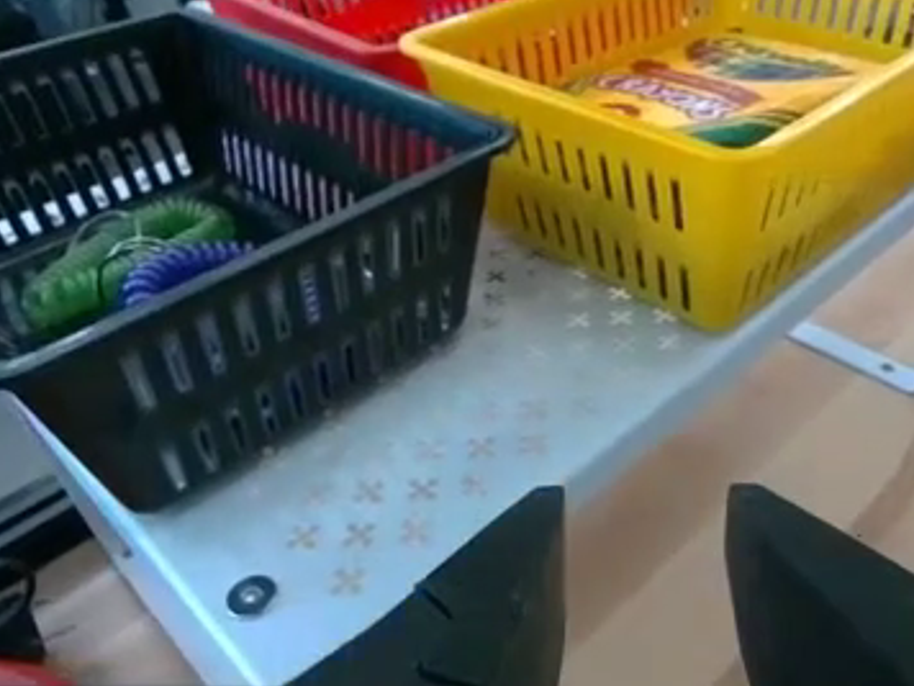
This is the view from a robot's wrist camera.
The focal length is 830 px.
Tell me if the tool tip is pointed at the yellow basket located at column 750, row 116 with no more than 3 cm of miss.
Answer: nope
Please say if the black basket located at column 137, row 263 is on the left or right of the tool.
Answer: left
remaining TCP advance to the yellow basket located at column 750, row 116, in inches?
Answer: 5.0
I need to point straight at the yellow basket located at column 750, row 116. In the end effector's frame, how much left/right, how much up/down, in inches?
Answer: right by 1.3, up by 1.7
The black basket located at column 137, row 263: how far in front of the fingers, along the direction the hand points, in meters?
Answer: 0.114
